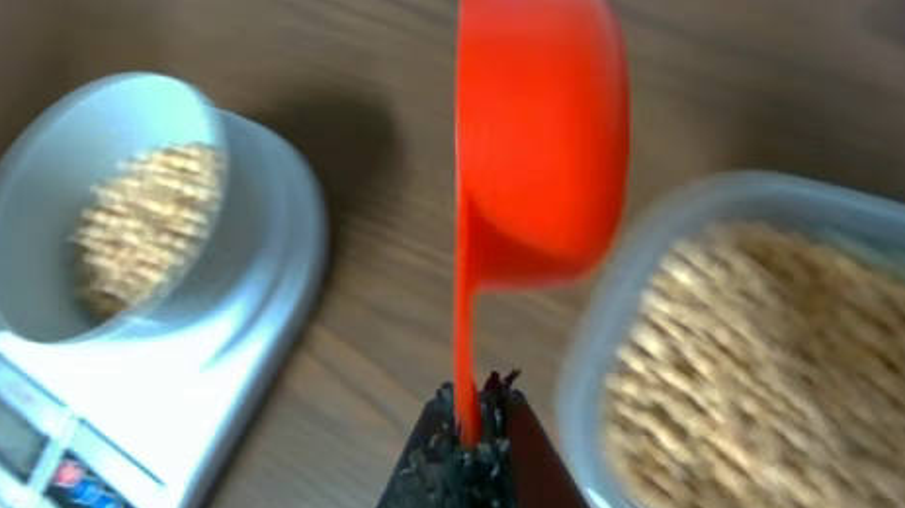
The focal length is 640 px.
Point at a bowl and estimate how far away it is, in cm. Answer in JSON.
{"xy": [133, 114], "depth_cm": 28.9}
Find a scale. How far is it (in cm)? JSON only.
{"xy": [94, 426], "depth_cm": 29.0}
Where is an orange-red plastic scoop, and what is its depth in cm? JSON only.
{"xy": [540, 51], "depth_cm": 10.3}
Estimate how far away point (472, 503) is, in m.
0.07
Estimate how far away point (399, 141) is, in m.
0.33
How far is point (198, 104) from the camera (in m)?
0.26
